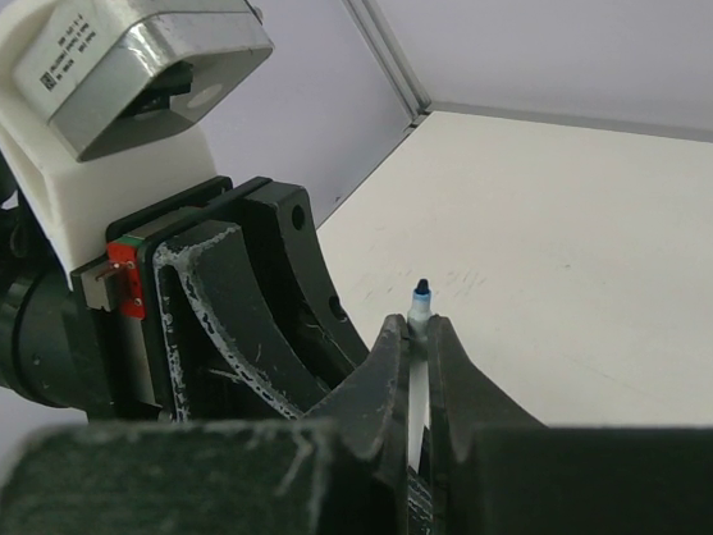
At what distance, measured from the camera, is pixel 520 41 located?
595 millimetres

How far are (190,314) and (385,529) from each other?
0.302 feet

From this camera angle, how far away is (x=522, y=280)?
0.489m

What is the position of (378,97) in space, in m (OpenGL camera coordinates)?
(0.035, 0.255, -0.829)

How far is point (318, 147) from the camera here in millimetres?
803

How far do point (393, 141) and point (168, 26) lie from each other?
2.576ft

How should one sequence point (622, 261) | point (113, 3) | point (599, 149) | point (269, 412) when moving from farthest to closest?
1. point (599, 149)
2. point (622, 261)
3. point (269, 412)
4. point (113, 3)

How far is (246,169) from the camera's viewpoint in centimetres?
75.7

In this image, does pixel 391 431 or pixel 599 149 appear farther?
pixel 599 149

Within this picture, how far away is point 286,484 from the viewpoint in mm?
33

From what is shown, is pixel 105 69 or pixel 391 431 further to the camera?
pixel 105 69

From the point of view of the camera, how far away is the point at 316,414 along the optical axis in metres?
0.085

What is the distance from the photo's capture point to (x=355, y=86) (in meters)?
0.802

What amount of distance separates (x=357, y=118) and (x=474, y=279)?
0.397m

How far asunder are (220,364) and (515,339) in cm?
35.2

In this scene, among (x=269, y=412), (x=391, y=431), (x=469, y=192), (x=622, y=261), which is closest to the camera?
(x=391, y=431)

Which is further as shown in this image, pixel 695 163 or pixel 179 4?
pixel 695 163

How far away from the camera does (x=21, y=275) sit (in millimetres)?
176

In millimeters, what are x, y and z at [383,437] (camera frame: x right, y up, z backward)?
(4, -22, -72)

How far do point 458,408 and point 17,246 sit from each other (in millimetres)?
153

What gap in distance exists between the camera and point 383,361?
0.353ft

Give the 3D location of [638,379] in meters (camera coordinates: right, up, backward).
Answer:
(0.201, -0.080, -0.372)

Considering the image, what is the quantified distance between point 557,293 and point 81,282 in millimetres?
402
